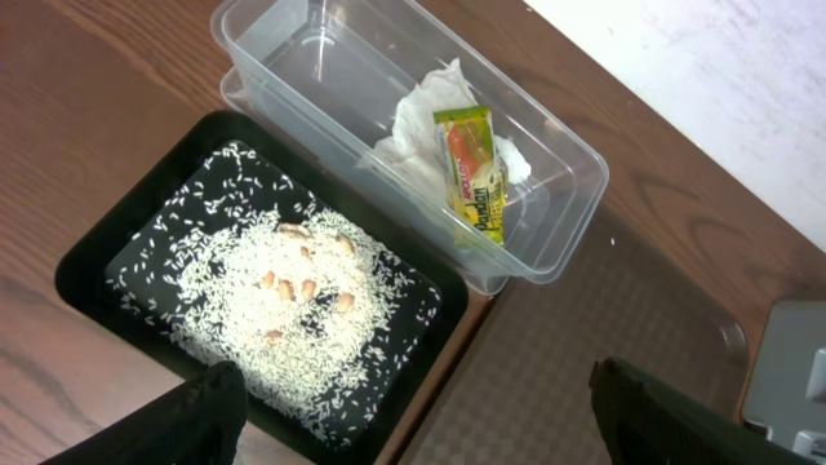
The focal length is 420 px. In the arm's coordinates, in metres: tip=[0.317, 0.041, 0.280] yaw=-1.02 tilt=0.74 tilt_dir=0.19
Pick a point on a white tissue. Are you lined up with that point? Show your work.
White tissue: at (408, 150)
Spot straight below the gripper: (313, 341)
Gap right in the picture ~ 0.076 m
Gap up in the picture ~ 0.179 m
Picture right, in the arm's axes = (cos(yaw), sin(yaw)) = (cos(-1.02), sin(-1.02)) = (0.523, -0.852)
Picture up, in the arm's axes = (-sin(yaw), cos(yaw)) = (0.852, 0.523)
Move = gap right * picture right + gap up * picture up = 0.076 * (0.523, -0.852) + 0.179 * (0.852, 0.523) = (0.192, 0.029) m
Target = tip + move = (0.317, 0.041) + (0.192, 0.029) = (0.509, 0.070) m
Length of the move = sqrt(0.192**2 + 0.029**2) = 0.194 m
Lined up (within 0.02 m)? 0.194 >= 0.02, so no
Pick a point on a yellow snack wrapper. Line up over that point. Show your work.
Yellow snack wrapper: at (478, 173)
Spot straight below the gripper: (313, 341)
Gap right in the picture ~ 0.139 m
Gap up in the picture ~ 0.155 m
Picture right, in the arm's axes = (cos(yaw), sin(yaw)) = (cos(-1.02), sin(-1.02)) = (0.523, -0.852)
Picture up, in the arm's axes = (-sin(yaw), cos(yaw)) = (0.852, 0.523)
Move = gap right * picture right + gap up * picture up = 0.139 * (0.523, -0.852) + 0.155 * (0.852, 0.523) = (0.205, -0.037) m
Target = tip + move = (0.317, 0.041) + (0.205, -0.037) = (0.522, 0.004) m
Length of the move = sqrt(0.205**2 + (-0.037)**2) = 0.208 m
Lined up before moving (within 0.02 m)? 0.208 >= 0.02, so no
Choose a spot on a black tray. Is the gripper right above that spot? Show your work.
Black tray: at (105, 249)
Spot straight below the gripper: (313, 341)
Gap right in the picture ~ -0.165 m
Gap up in the picture ~ 0.069 m
Picture right, in the arm's axes = (cos(yaw), sin(yaw)) = (cos(-1.02), sin(-1.02)) = (0.523, -0.852)
Picture up, in the arm's axes = (-sin(yaw), cos(yaw)) = (0.852, 0.523)
Move = gap right * picture right + gap up * picture up = -0.165 * (0.523, -0.852) + 0.069 * (0.852, 0.523) = (-0.028, 0.177) m
Target = tip + move = (0.317, 0.041) + (-0.028, 0.177) = (0.289, 0.218) m
Length of the move = sqrt((-0.028)**2 + 0.177**2) = 0.179 m
Lined up (within 0.02 m)? 0.179 >= 0.02, so no
